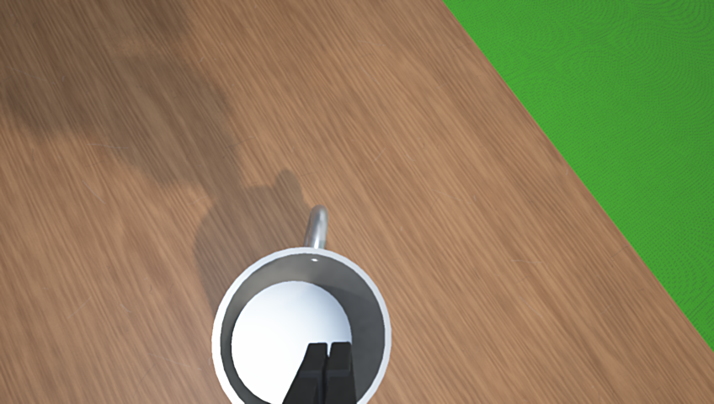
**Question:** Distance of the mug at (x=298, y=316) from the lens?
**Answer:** 29 cm.

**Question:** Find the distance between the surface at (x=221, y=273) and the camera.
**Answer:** 29 cm.

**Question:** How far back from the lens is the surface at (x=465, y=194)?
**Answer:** 35 cm.

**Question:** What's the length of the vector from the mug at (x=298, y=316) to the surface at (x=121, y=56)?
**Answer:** 24 cm.

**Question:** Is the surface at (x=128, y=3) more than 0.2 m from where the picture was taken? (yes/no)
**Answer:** Yes.

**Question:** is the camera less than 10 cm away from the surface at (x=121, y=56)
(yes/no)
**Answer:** No.

